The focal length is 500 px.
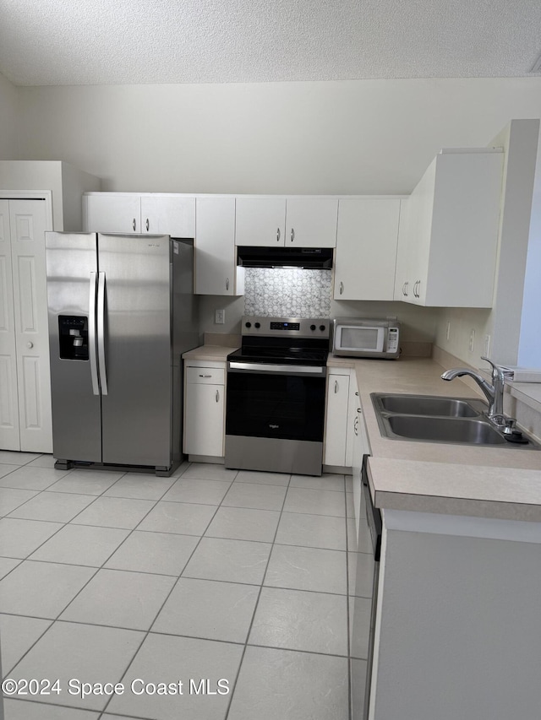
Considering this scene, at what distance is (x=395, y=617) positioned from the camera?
1.11 m

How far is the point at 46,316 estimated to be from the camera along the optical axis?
389 centimetres

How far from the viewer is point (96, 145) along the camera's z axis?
4316 mm

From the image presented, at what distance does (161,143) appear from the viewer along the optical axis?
13.9 feet

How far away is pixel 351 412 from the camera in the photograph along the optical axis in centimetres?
367

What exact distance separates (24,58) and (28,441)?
2.96 m

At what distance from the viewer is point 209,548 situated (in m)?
2.68

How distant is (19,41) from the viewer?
11.7 ft

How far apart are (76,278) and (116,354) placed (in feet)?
2.00

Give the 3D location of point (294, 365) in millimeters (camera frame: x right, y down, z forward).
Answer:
(174, 43, 3627)

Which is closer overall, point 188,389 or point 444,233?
point 444,233

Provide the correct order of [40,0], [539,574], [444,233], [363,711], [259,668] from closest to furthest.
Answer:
[539,574], [363,711], [259,668], [444,233], [40,0]

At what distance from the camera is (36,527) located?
285 cm

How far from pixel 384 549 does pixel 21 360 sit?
11.9 ft

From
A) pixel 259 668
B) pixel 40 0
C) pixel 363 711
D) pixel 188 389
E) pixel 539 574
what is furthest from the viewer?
pixel 188 389

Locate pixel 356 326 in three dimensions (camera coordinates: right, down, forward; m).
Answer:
(0.65, -0.26, 3.83)

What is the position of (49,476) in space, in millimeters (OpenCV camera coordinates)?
(-1602, 845, 3643)

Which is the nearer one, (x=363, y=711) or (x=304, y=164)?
(x=363, y=711)

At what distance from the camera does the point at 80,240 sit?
3518mm

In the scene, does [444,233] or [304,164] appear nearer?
[444,233]

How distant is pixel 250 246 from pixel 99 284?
117cm

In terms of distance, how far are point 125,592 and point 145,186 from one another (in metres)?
3.27

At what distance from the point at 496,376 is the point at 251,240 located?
2379 mm
